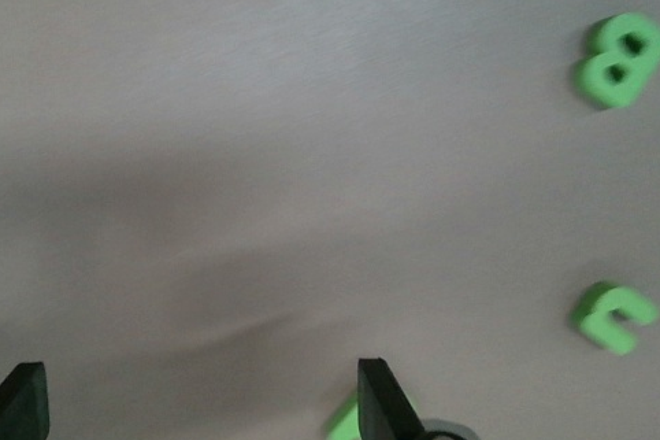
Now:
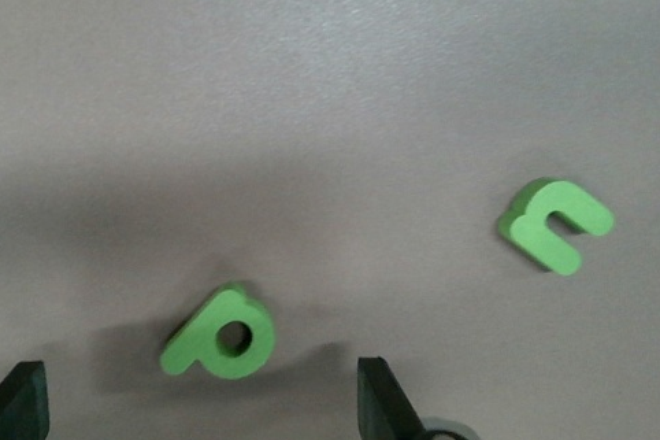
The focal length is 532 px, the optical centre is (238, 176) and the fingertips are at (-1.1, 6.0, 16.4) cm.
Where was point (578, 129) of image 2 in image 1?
[629, 246]
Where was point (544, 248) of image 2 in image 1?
[608, 336]
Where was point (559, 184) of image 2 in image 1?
[619, 290]
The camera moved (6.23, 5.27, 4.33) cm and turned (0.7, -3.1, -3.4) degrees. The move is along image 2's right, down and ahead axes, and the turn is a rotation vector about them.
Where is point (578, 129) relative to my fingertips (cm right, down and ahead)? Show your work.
In image 1: (629, 246)
Lens distortion: small
With the camera's turn undone = (629, 246) rotated by (-0.7, 3.1, 3.4) degrees = (671, 281)
Shift in y = 281 − 129 = 152 px
Pixels from centre = 281 − 176 = 105 px
Depth = (focal length × move down − pixels from centre × move ahead) / shift = (532 × 5.27 − 105 × 4.33) / 152 = (2803.64 − 454.65) / 152 = 2348.99 / 152 = 15.5 cm
Right of the camera ≈ 10.1 cm
Down from the camera ≈ -1.4 cm
From the fingertips = (right, down, depth) − fingertips = (10.1, -1.4, 15.5) − (-1.1, 6.0, 16.4) = (11.2, -7.4, -0.9) cm
Between the fingers? no
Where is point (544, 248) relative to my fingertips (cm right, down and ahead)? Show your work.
In image 1: (608, 336)
Lens distortion: small
With the camera's turn undone = (608, 336) rotated by (-0.7, 3.1, 3.4) degrees = (643, 373)
Shift in y = 373 − 248 = 125 px
Pixels from centre = 373 − 176 = 197 px
Depth = (focal length × move down − pixels from centre × move ahead) / shift = (532 × 5.27 − 197 × 4.33) / 125 = (2803.64 − 853.01) / 125 = 1950.63 / 125 = 15.6 cm
Right of the camera = (x − centre x) × depth / focal length = (544 − 238) × 15.6 / 532 = 9.0 cm
Down from the camera = (y − centre y) × depth / focal length = (248 − 176) × 15.6 / 532 = 2.1 cm
From the fingertips = (right, down, depth) − fingertips = (9.0, 2.1, 15.6) − (-1.1, 6.0, 16.4) = (10.1, -3.9, -0.8) cm
Between the fingers? no
